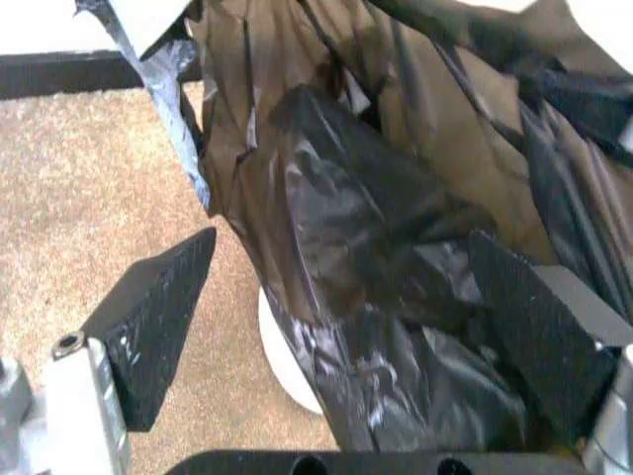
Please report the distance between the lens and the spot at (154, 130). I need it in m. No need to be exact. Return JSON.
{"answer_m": 0.46}

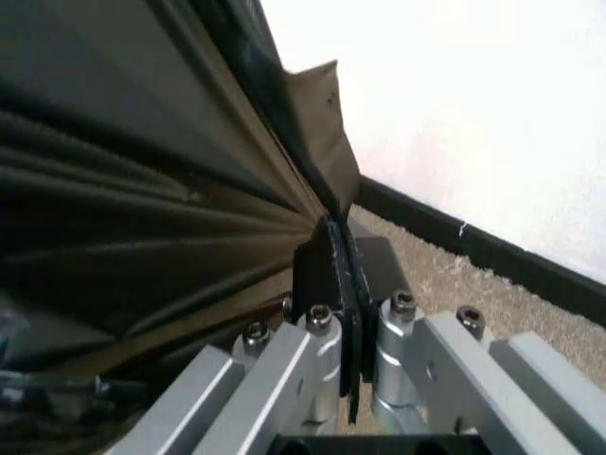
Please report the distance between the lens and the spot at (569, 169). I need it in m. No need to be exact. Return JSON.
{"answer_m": 0.33}

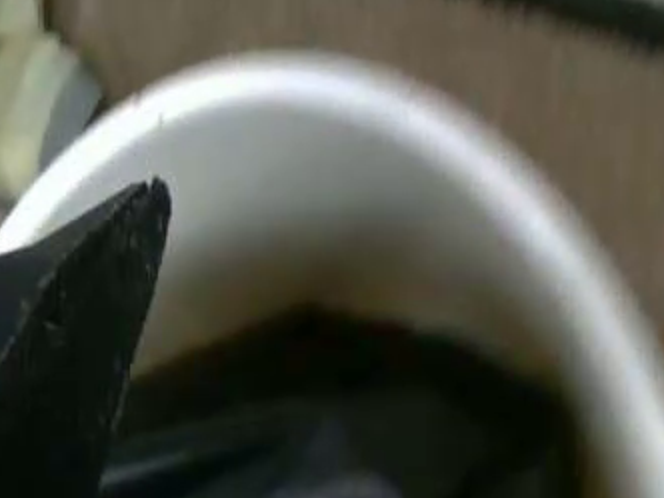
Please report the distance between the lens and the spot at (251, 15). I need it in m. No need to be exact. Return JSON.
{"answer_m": 0.52}

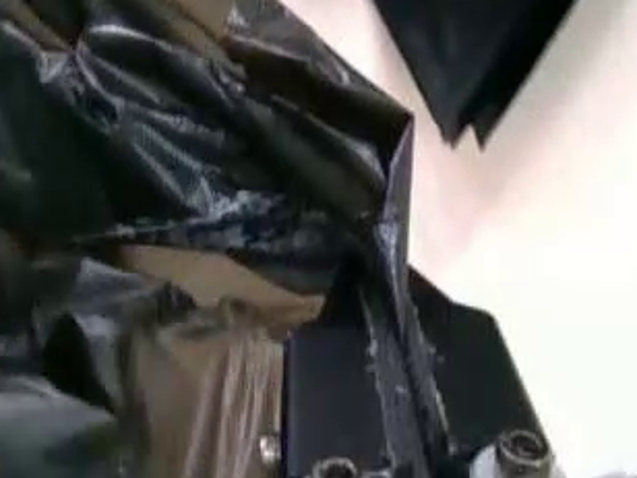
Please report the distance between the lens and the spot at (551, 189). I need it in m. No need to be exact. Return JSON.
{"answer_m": 0.40}

